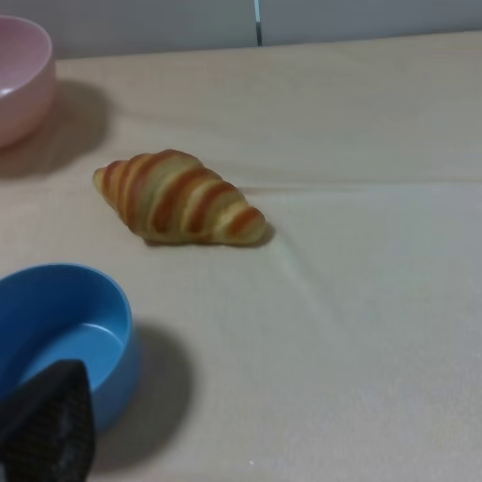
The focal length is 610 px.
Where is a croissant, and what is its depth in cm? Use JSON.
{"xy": [173, 201], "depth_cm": 46.6}
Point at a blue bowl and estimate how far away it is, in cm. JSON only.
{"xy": [47, 313], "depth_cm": 43.5}
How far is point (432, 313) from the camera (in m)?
0.445
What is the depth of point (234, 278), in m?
0.468
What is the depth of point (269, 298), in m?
0.455
